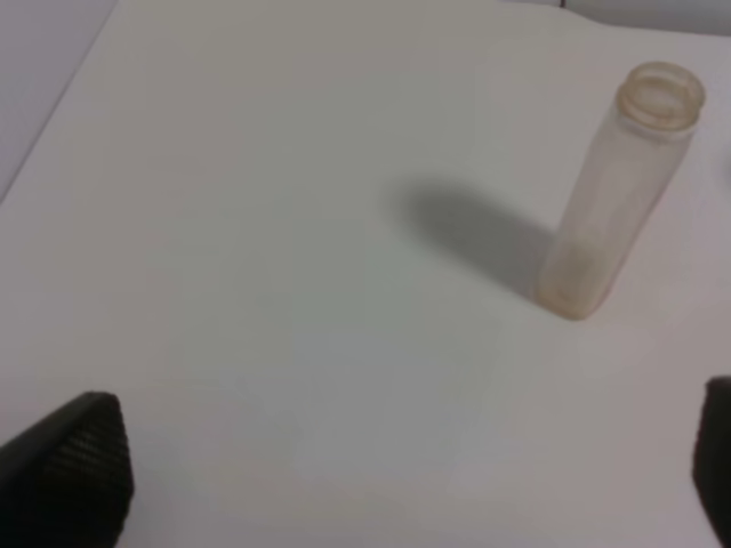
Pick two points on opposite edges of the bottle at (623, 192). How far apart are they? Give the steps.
Actual size ≈ 3.6 cm
Edge pixels: (582, 171), (652, 207)
Size in pixels = √((652 - 582)² + (207 - 171)²) = 79 px
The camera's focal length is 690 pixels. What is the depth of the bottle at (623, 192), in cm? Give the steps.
Distance from the camera = focal length · actual size / size in pixels = 690 · 3.6 / 79 = 31.4 cm
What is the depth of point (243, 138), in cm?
46.7
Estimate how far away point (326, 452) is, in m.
0.319
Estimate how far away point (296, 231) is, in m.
0.413
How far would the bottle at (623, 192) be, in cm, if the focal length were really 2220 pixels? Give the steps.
Distance from the camera = focal length · actual size / size in pixels = 2220 · 3.6 / 79 = 101.2 cm
